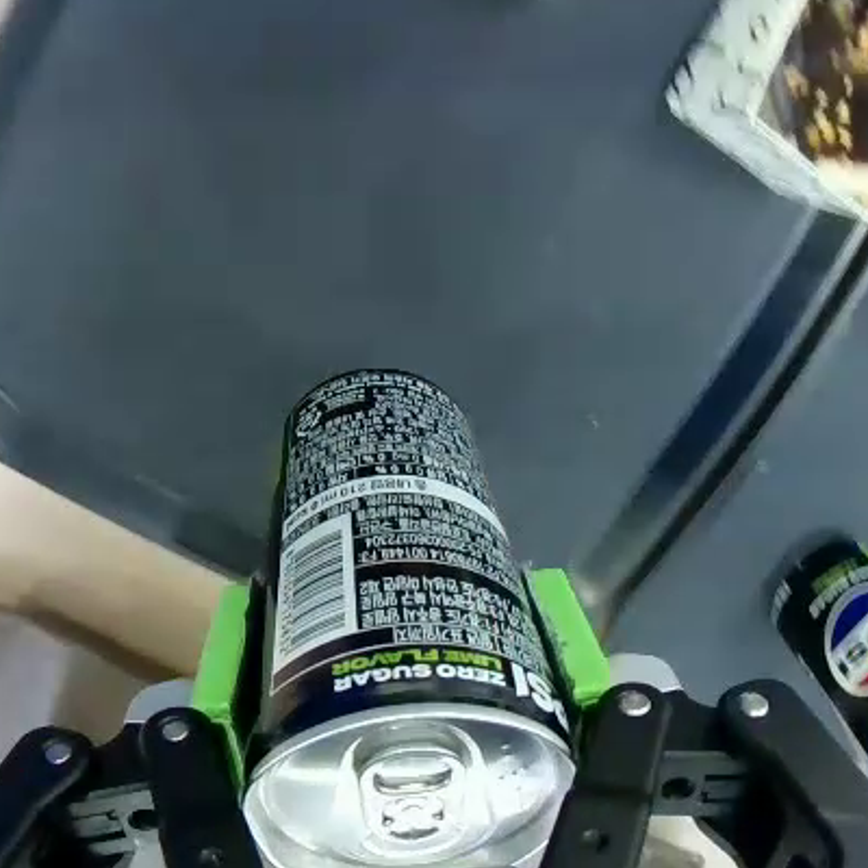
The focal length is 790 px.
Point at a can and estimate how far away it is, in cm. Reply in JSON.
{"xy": [406, 754], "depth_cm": 9.5}
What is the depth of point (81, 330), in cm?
24.1
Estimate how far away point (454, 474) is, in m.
0.145
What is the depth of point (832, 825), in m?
0.068
